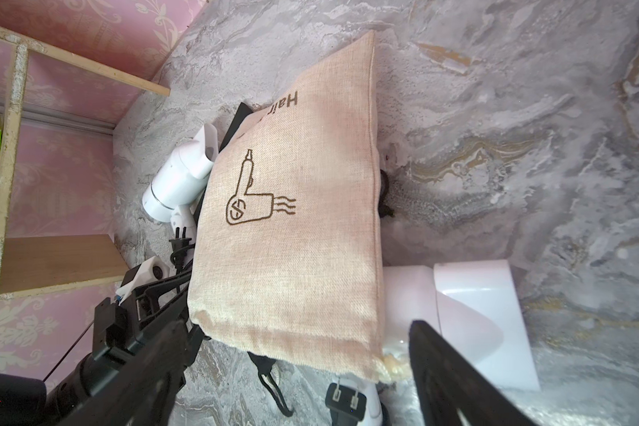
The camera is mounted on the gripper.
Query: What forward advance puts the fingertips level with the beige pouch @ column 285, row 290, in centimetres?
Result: I'd say 7.1 centimetres.
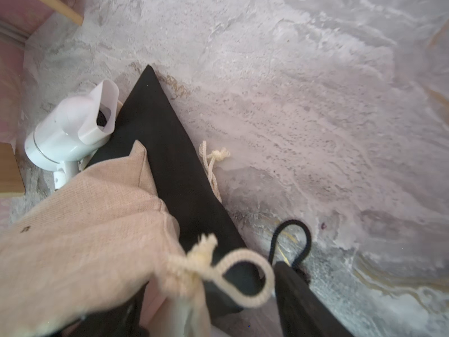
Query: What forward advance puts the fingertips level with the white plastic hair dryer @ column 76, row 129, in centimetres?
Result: I'd say 14.7 centimetres.
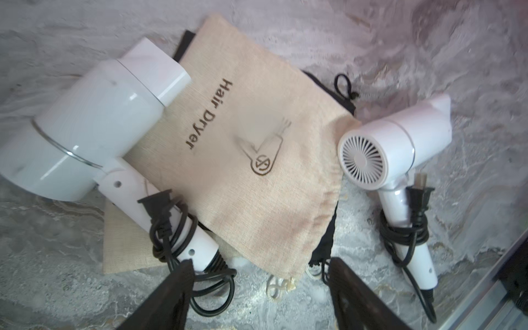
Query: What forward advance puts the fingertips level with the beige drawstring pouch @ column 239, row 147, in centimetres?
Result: I'd say 14.6 centimetres.
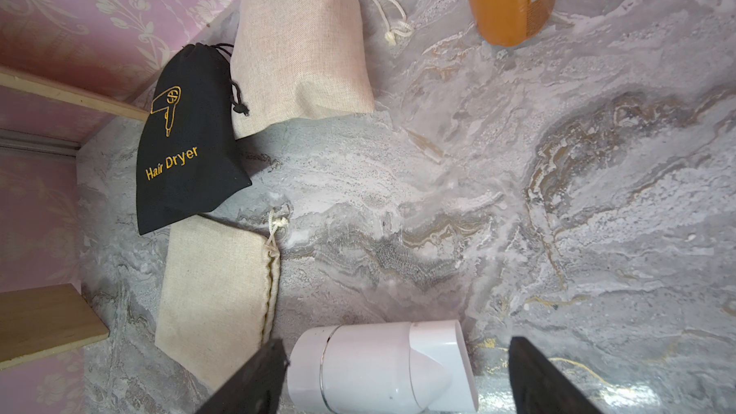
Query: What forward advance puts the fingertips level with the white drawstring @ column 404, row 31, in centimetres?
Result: I'd say 27.5 centimetres.
